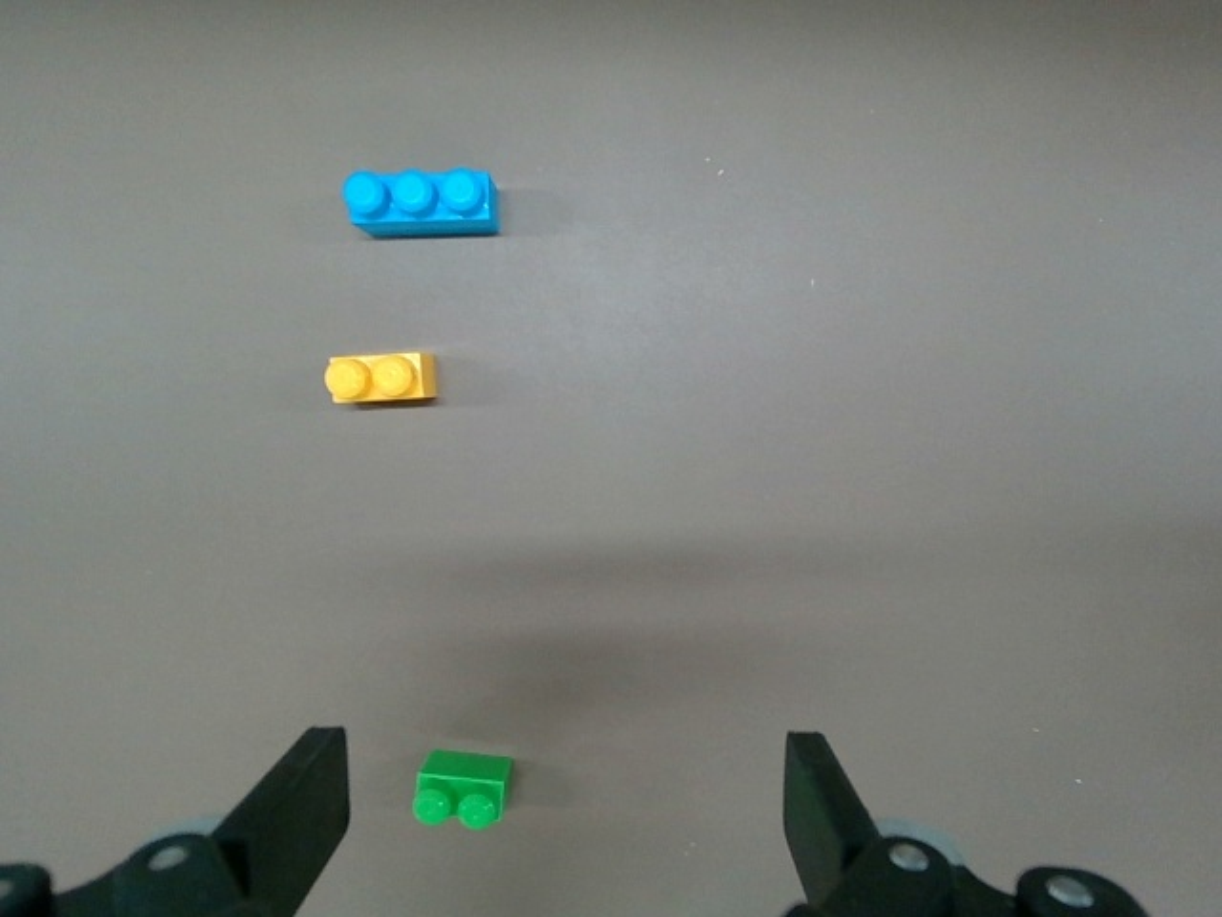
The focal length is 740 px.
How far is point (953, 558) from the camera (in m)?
0.55
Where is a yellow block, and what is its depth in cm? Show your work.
Pixel: (371, 377)
Edges: (325, 381), (434, 375)
Apparent size = sqrt((434 - 325)^2 + (381 - 375)^2) = 109 px
Physical size: about 7.2 cm
Depth = focal length * physical size / apparent size = 740 * 7.2 / 109 = 48.9 cm
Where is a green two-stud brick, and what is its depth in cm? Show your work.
Pixel: (464, 784)
Edges: (417, 785), (506, 795)
Apparent size = sqrt((506 - 417)^2 + (795 - 785)^2) = 90 px
Physical size: about 6.4 cm
Depth = focal length * physical size / apparent size = 740 * 6.4 / 90 = 52.6 cm
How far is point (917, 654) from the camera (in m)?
0.56
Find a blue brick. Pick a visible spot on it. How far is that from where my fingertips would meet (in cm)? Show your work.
Where the fingertips would meet: pixel (570, 746), depth: about 16.4 cm
Blue brick: pixel (413, 201), depth: about 47.8 cm
Forward = object depth - fingertip depth = 47.8 - 16.4 = 31.4 cm
Right of the fingertips: about -12.2 cm
Down from the fingertips: about -23.4 cm
Distance = sqrt(forward^2 + right^2 + down^2) = sqrt(31.4^2 + (-12.2)^2 + (-23.4)^2) = 41.0 cm
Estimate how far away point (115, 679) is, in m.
0.56
